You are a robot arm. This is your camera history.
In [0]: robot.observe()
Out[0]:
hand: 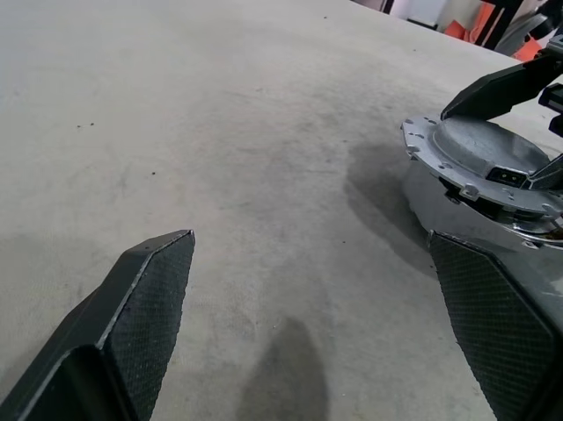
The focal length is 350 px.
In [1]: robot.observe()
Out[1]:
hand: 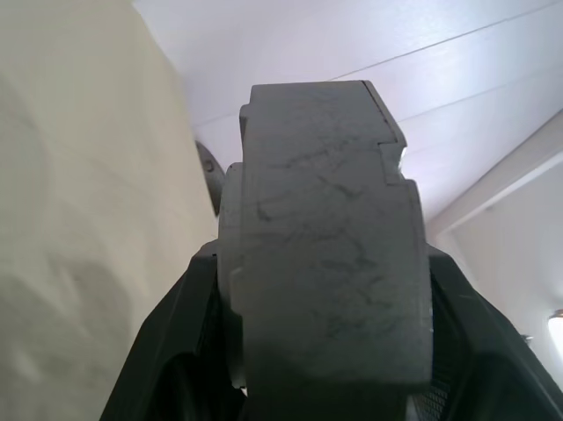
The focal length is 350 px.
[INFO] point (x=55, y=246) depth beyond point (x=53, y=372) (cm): 3.8
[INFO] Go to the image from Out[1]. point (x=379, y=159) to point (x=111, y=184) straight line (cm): 32.7
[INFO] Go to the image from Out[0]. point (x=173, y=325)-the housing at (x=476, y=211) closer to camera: point (x=173, y=325)
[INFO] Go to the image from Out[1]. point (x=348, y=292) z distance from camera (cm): 6.0
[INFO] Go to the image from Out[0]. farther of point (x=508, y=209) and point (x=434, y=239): point (x=508, y=209)
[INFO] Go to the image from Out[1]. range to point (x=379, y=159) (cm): 7.1
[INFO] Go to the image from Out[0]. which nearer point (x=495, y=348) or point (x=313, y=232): point (x=495, y=348)
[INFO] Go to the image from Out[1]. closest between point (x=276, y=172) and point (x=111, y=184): point (x=276, y=172)
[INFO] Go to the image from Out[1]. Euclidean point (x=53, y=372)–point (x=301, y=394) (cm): 19.5
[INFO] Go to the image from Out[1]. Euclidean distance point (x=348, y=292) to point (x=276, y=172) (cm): 2.7
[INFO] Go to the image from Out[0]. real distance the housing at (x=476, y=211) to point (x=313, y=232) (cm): 7.1
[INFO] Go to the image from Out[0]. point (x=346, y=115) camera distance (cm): 25.2
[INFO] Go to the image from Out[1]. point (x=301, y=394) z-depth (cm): 5.8
